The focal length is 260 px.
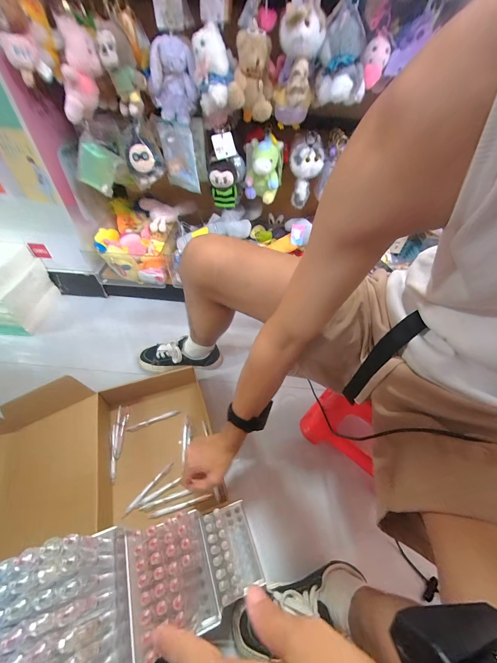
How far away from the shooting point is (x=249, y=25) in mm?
516

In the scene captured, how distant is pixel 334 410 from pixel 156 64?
2.841 feet

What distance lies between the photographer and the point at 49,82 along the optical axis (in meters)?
0.58

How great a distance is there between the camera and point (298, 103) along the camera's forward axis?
1.954 feet

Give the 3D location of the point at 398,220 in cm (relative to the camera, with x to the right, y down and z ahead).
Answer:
(12.2, -9.0, 21.3)

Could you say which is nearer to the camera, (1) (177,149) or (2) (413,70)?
(2) (413,70)

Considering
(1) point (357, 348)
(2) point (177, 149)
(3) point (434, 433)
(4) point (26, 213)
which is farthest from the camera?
(4) point (26, 213)

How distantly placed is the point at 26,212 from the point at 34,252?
0.462 ft

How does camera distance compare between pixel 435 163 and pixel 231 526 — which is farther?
pixel 231 526

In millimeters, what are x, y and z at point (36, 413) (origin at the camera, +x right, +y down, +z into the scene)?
(-544, 211, 672)

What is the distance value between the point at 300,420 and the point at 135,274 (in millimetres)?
689

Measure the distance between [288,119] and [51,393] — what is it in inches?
35.19

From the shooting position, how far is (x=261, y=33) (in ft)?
1.82

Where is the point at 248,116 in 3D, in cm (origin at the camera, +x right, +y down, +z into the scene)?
(0.0, -53.8, 65.6)

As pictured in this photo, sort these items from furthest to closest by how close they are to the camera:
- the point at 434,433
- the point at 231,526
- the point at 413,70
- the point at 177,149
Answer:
the point at 177,149
the point at 231,526
the point at 434,433
the point at 413,70

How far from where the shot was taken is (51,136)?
0.70 metres

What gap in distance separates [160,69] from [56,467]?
98.8cm

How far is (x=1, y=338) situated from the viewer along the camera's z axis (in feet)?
2.86

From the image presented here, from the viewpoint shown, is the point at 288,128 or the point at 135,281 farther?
the point at 135,281

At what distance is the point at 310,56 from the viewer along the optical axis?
53.9 cm

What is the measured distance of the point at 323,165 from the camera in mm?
709

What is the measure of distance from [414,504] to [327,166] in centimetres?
76.9

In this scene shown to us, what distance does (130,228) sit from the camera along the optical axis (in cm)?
94.2
